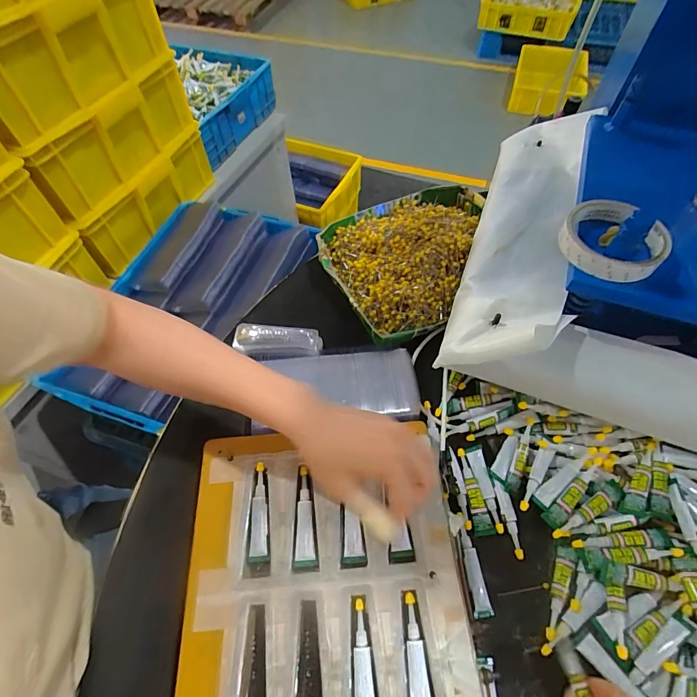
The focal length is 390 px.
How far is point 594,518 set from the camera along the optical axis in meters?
0.366

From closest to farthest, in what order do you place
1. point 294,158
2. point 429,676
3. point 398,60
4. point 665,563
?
1. point 429,676
2. point 665,563
3. point 294,158
4. point 398,60

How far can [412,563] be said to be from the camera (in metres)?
0.335

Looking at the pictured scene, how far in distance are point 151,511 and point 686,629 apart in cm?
48.3

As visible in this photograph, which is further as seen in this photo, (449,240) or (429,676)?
(449,240)

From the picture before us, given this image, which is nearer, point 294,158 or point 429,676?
point 429,676

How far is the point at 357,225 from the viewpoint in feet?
1.814

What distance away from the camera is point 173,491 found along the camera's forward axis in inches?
16.12

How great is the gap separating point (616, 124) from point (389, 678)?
62.9cm

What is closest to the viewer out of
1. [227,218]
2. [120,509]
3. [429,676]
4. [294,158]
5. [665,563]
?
[429,676]

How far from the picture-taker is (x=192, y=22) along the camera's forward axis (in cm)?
210.8

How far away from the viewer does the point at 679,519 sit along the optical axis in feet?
1.176

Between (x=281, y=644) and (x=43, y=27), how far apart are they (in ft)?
2.567

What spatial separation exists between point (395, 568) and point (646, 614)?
213mm

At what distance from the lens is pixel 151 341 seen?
0.321m

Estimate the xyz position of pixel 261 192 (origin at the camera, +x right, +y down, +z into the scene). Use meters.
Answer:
(-0.264, -0.475, 1.201)

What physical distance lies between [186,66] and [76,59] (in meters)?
0.483

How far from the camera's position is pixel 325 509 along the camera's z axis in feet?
1.172

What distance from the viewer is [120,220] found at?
2.492 feet

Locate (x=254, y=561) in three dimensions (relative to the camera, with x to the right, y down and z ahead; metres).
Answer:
(-0.080, 0.183, 0.338)

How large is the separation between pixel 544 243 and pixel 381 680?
1.472 ft

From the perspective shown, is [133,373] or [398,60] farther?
[398,60]

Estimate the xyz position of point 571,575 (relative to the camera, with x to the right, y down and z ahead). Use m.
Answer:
(0.198, 0.202, 0.350)
